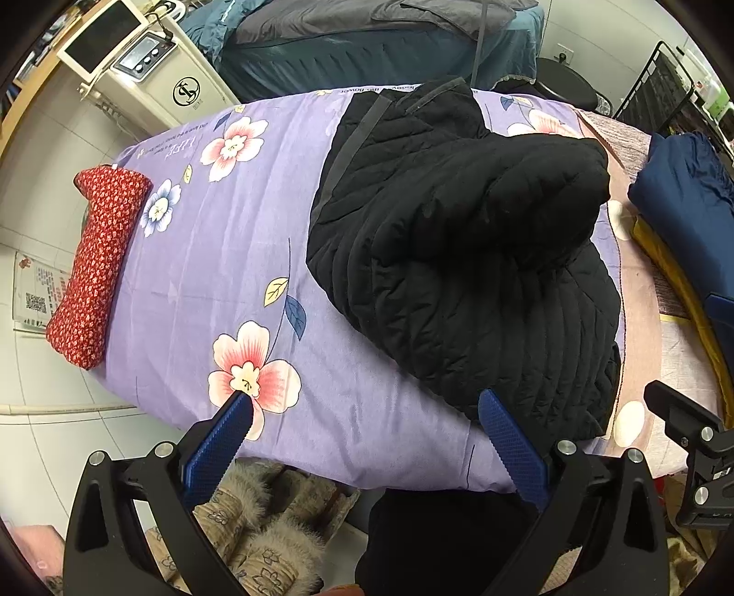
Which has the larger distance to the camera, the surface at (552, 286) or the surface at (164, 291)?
The surface at (164, 291).
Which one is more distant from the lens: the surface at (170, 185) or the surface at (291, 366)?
The surface at (170, 185).
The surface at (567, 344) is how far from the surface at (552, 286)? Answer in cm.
6.3 cm.
